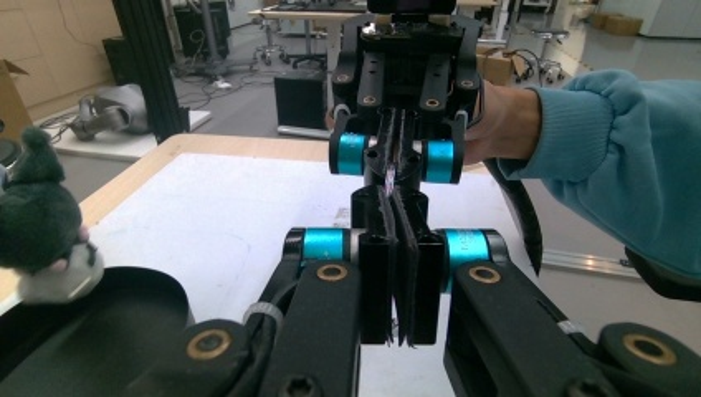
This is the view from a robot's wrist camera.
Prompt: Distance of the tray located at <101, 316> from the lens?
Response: About 31.8 centimeters.

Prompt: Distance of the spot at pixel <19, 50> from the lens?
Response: About 220.7 centimeters.

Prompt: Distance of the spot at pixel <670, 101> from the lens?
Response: About 23.2 centimeters.

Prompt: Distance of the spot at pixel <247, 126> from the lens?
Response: About 237.8 centimeters.

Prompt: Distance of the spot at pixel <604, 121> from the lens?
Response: About 24.3 centimeters.

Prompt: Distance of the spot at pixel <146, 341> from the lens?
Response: About 29.9 centimeters.

